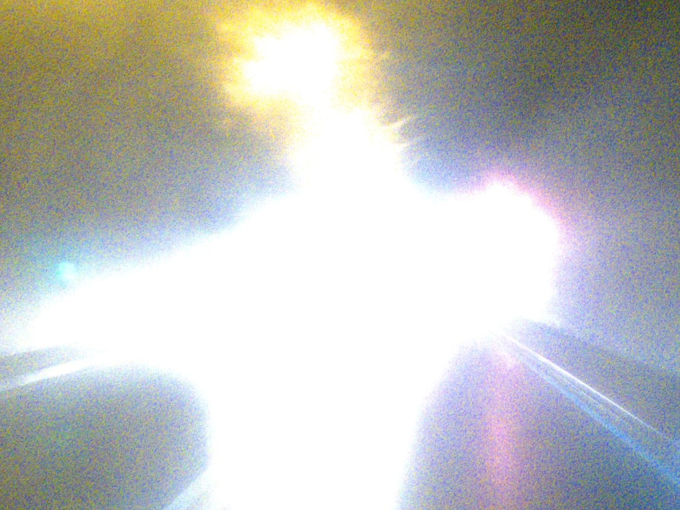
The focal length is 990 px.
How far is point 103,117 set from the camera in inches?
786

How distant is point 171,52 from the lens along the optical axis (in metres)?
16.6

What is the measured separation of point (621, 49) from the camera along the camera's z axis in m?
14.5

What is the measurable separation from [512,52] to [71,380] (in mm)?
8550

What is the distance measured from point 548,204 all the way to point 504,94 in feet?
22.1

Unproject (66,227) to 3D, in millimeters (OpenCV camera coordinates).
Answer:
(-5198, -493, 19498)

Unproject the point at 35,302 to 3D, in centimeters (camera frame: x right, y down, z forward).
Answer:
(-535, 81, 1804)

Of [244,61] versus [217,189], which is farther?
[217,189]

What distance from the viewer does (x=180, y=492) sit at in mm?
6604

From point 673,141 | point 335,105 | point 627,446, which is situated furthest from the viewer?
point 335,105

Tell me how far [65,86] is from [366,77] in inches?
212

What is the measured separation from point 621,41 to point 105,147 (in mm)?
10961

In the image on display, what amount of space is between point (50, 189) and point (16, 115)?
8.18 ft

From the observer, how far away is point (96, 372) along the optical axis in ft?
51.5

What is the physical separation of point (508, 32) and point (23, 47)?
739 cm

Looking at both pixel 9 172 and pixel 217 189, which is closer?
pixel 9 172

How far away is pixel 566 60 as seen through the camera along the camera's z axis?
1680 cm

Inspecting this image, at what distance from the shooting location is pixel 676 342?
44.0 ft

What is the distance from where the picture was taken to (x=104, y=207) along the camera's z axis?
70.2 feet

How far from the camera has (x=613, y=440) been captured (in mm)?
8679

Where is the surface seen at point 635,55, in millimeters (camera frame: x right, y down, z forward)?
(4345, -2794, 14220)

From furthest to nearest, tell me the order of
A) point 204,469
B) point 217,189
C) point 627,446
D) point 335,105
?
point 217,189
point 335,105
point 627,446
point 204,469

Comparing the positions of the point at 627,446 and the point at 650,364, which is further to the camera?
the point at 650,364
